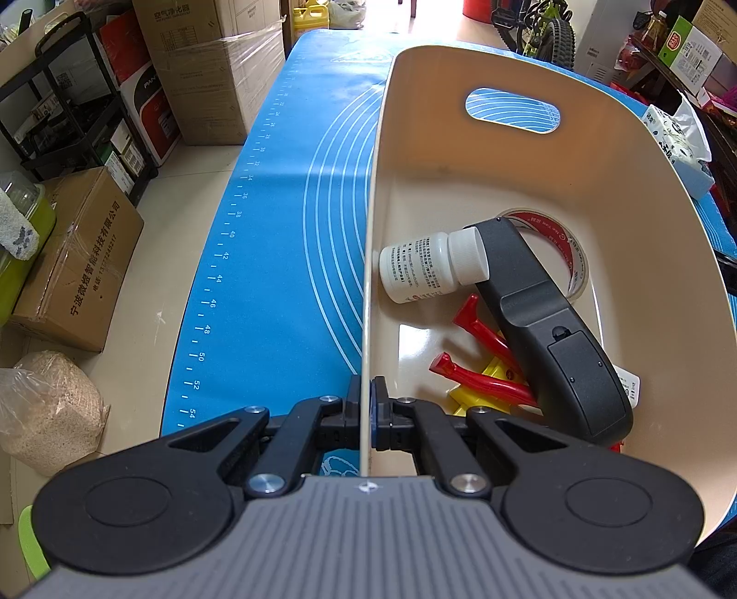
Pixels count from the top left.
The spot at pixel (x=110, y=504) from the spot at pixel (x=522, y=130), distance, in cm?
It comes to 31.3 cm.

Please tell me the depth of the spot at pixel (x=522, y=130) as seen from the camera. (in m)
Roughly 0.234 m from the viewpoint.

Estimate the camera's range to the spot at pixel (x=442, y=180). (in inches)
That's 10.8 in.

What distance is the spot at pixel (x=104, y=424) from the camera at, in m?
Somewhere near 0.572 m.

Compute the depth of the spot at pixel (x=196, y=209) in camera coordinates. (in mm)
It's roughly 812 mm from the lens.

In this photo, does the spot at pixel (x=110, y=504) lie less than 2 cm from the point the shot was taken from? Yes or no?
no

